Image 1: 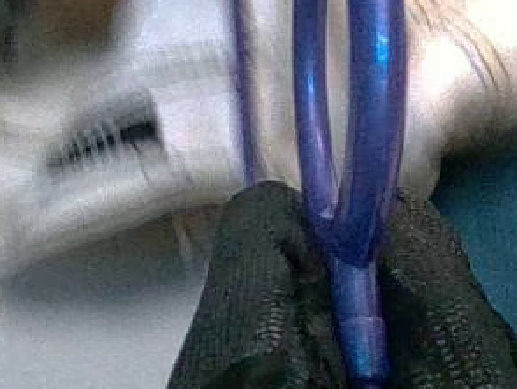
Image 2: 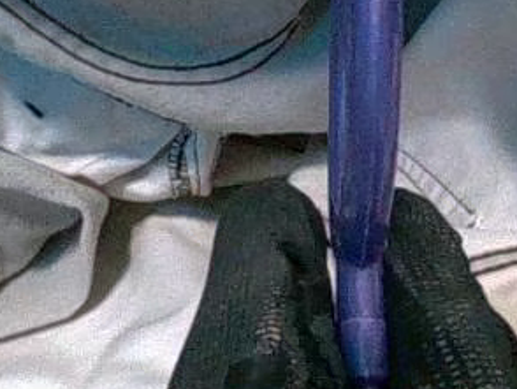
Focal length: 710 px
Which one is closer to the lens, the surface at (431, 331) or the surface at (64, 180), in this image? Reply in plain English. That would be the surface at (431, 331).
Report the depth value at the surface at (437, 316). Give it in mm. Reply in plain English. That's 68mm.
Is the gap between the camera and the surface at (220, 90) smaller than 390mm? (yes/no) Yes.
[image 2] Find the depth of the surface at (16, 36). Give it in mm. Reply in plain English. Estimated at 179mm.
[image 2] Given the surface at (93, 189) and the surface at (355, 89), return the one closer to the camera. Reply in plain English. The surface at (355, 89) is closest.
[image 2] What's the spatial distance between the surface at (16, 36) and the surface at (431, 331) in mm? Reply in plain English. Close to 146mm.
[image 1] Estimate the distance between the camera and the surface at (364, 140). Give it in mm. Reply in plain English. It's about 66mm away.
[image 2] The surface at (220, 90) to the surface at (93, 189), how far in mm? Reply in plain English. I get 53mm.
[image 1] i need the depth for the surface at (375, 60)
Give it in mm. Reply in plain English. Maybe 63mm.
